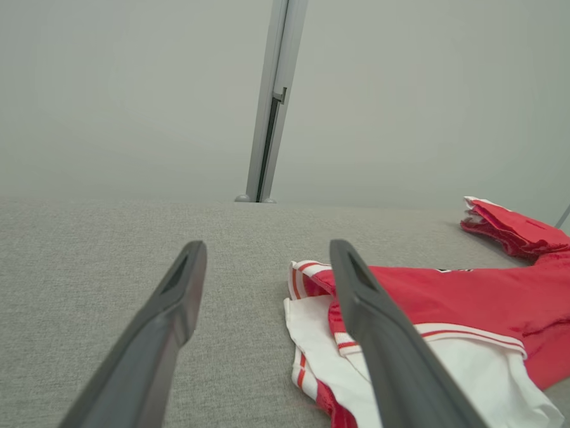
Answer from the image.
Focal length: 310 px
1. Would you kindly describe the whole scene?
Two dark grey gripper fingers reach in over a grey, fabric-like surface. Crumpled red and white cloth with striped trim lies on the right side, and a grey metal post stands against a plain, pale background behind the surface.
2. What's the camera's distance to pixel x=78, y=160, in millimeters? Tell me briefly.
That's 649 millimetres.
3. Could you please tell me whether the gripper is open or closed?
The gripper is open, with a clear gap between its two fingers.
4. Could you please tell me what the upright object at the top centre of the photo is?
It is a slim grey metal post standing in front of a pale wall.
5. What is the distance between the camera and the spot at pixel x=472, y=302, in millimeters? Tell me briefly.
About 298 millimetres.
